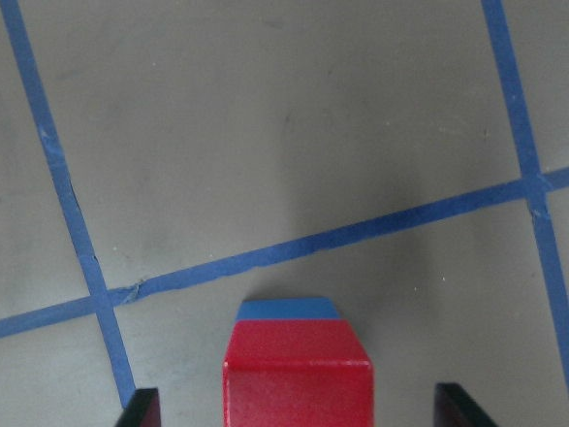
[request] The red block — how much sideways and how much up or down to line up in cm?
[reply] Right: 0.1 centimetres, up: 1.3 centimetres
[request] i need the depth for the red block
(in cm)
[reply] Approximately 14.5 centimetres
